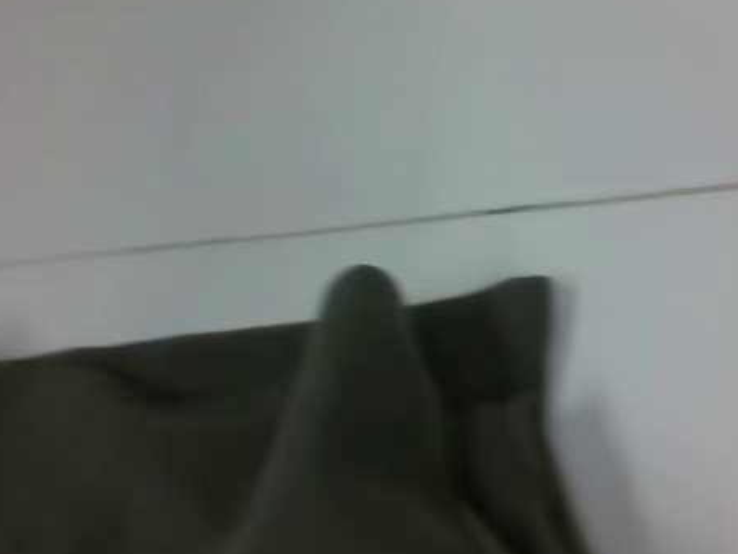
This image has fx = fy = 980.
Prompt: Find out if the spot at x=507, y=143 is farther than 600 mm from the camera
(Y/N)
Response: N

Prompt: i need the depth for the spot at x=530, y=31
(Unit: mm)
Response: 368

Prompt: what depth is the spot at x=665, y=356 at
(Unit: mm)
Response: 274

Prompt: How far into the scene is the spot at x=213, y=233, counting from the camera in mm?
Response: 360

